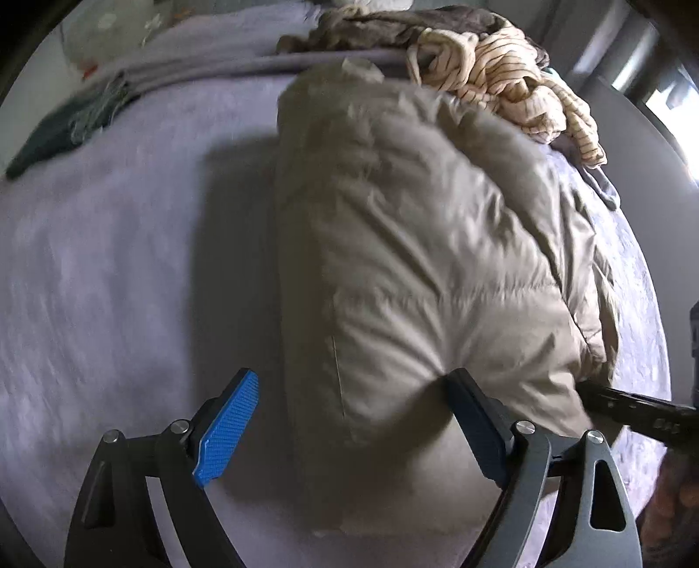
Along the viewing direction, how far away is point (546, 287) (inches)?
4.3

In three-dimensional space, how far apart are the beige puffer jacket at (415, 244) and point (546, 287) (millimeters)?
72

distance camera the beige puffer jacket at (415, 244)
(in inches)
4.1

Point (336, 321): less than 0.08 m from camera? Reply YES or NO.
NO

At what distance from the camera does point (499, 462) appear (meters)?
0.061

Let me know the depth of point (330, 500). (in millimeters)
89

